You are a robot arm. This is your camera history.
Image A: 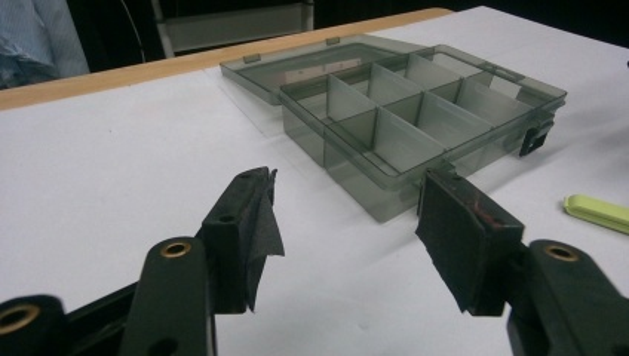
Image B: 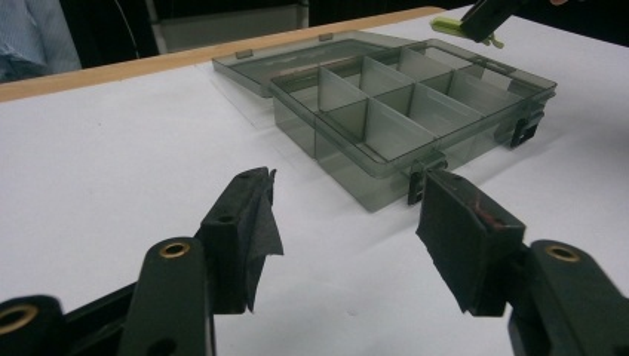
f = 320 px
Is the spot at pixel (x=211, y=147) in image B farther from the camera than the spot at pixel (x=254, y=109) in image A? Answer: No.
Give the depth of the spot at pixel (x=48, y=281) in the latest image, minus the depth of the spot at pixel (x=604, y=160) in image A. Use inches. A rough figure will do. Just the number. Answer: -4
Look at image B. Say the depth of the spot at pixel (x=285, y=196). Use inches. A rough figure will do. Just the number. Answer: 8
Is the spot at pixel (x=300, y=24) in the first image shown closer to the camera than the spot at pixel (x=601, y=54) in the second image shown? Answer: No.
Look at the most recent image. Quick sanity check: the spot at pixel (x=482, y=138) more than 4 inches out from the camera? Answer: Yes.
